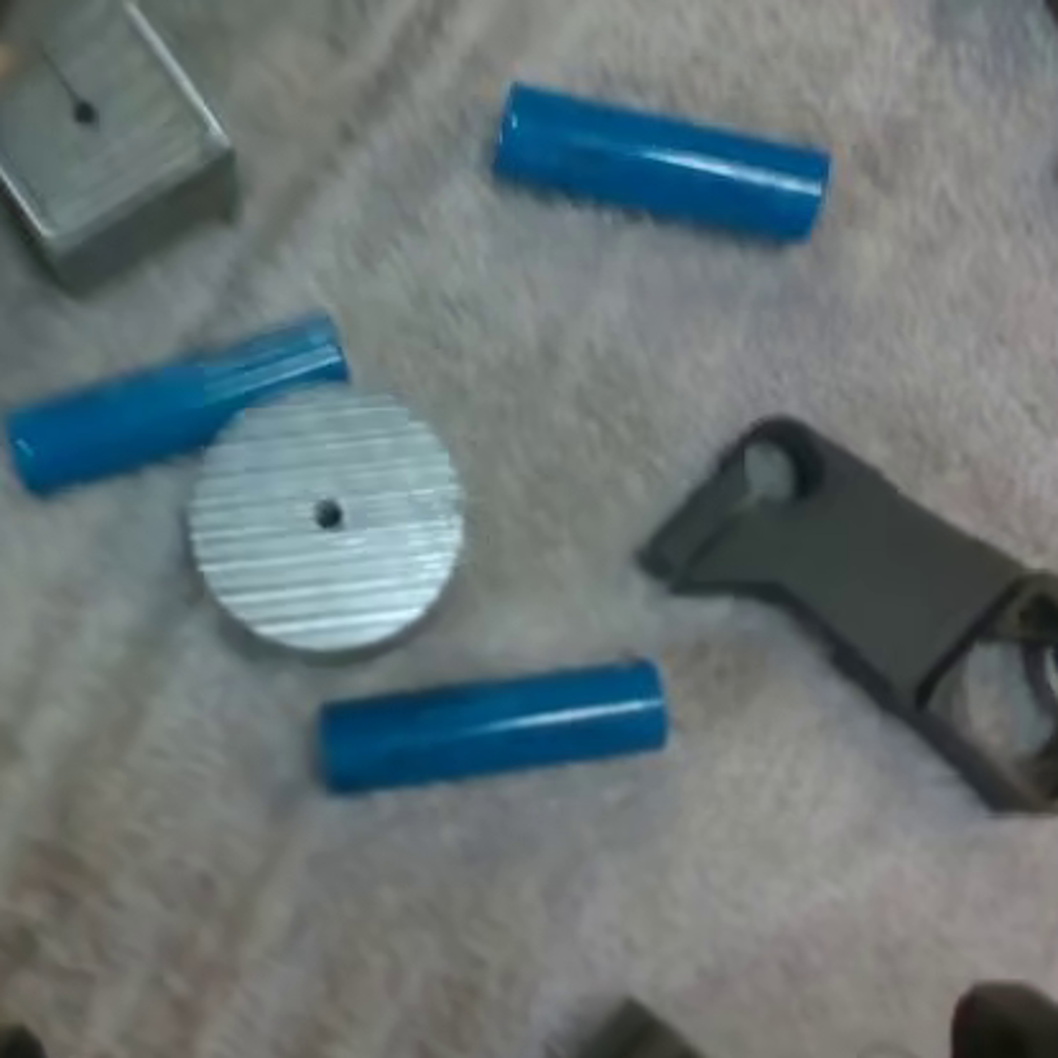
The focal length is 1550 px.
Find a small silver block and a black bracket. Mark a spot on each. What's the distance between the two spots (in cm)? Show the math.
Small silver block: pixel (90, 131), depth ≈ 28.6 cm
Black bracket: pixel (919, 615), depth ≈ 29.5 cm
Difference across the image ≈ 17.8 cm
Depth difference = 29.5 − 28.6 = 0.9 cm
Distance = √(difference across the image² + depth difference²) = √(17.8² + 0.9²) = 17.8 cm
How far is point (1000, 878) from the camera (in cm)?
30.5
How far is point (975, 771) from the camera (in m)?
0.297
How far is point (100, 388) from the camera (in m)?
0.294
